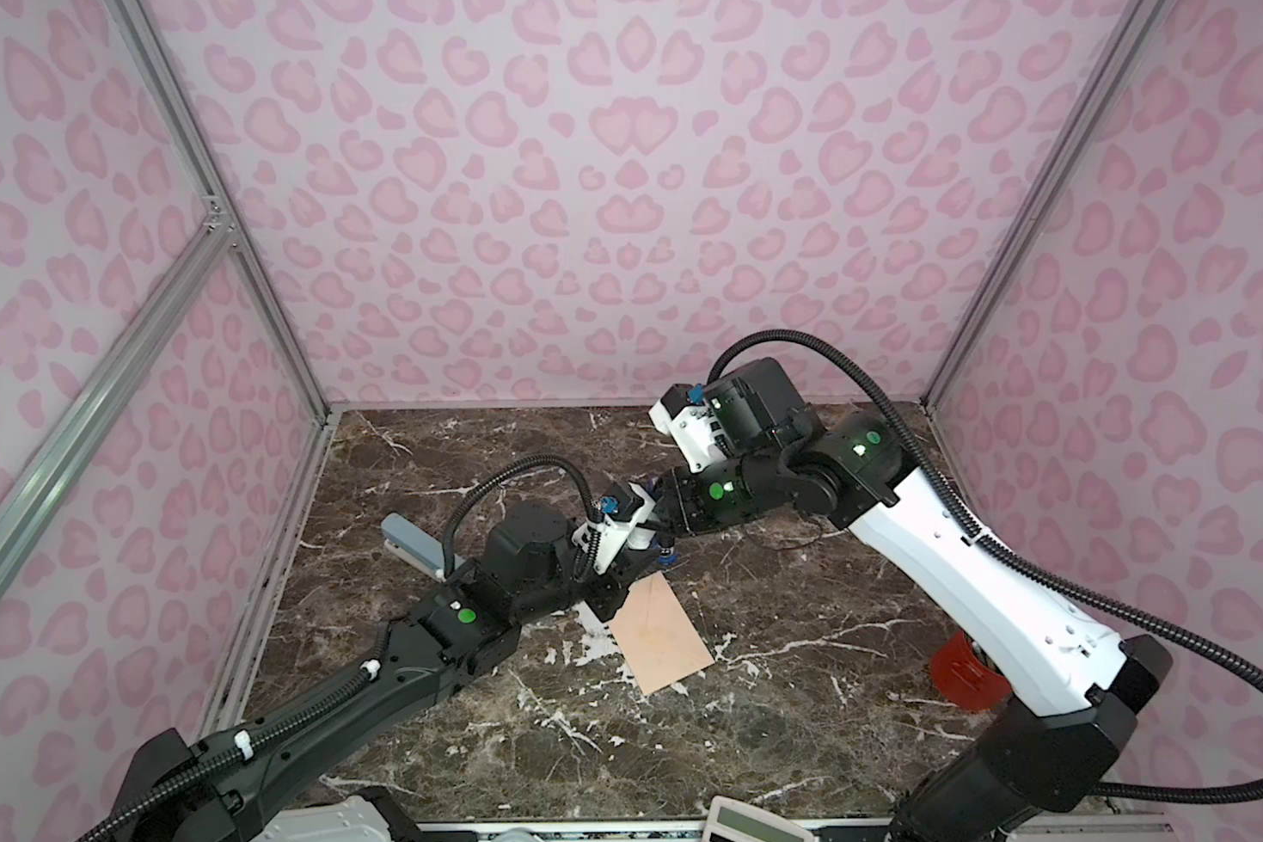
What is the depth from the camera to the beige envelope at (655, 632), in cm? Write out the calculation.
Edges: (622, 649), (688, 615)
Actual size ≈ 10.8 cm
Size in the image = sqrt((688 - 622)^2 + (649 - 615)^2) = 74 px
Focal length ≈ 640 px
Distance = focal length * actual size / size in the image = 640 * 10.8 / 74 = 93.4 cm
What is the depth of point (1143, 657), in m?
0.425
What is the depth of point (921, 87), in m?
0.854
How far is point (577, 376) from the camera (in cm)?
122.4
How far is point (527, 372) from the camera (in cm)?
122.1
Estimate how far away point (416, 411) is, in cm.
123.5
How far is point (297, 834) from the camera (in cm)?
53.1
